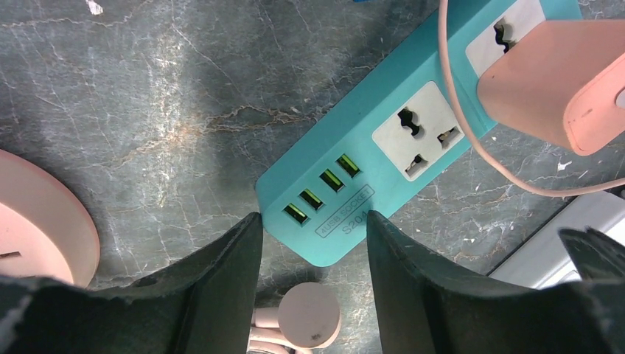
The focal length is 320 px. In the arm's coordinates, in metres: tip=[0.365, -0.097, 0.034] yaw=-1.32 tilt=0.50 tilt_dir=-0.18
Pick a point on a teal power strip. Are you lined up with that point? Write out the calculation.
Teal power strip: pixel (339, 176)
Spot straight below the gripper: (313, 217)
Offset right in the image ≈ 0.010 m
Offset up in the image ≈ 0.022 m
Image right, in the arm's axes = (cos(yaw), sin(yaw)) = (cos(-1.32), sin(-1.32)) = (0.248, -0.969)
Image up, in the arm's axes = (-sin(yaw), cos(yaw)) = (0.969, 0.248)
Move = offset right × image right + offset up × image up = 0.010 × (0.248, -0.969) + 0.022 × (0.969, 0.248) = (0.024, -0.004) m
New position = tip + move = (0.365, -0.097) + (0.024, -0.004) = (0.389, -0.101) m
Distance to move = √(0.024² + (-0.004)²) = 0.024 m
Lined up (within 0.02 m)? 0.024 ≥ 0.02, so no
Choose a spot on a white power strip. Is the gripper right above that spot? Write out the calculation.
White power strip: pixel (539, 267)
Spot straight below the gripper: (313, 217)
Offset right in the image ≈ 0.159 m
Offset up in the image ≈ -0.069 m
Image right, in the arm's axes = (cos(yaw), sin(yaw)) = (cos(-1.32), sin(-1.32)) = (0.248, -0.969)
Image up, in the arm's axes = (-sin(yaw), cos(yaw)) = (0.969, 0.248)
Move = offset right × image right + offset up × image up = 0.159 × (0.248, -0.969) + (-0.069) × (0.969, 0.248) = (-0.027, -0.171) m
New position = tip + move = (0.365, -0.097) + (-0.027, -0.171) = (0.338, -0.268) m
Distance to move = √((-0.027)² + (-0.171)²) = 0.173 m
Lined up (within 0.02 m)? 0.173 ≥ 0.02, so no
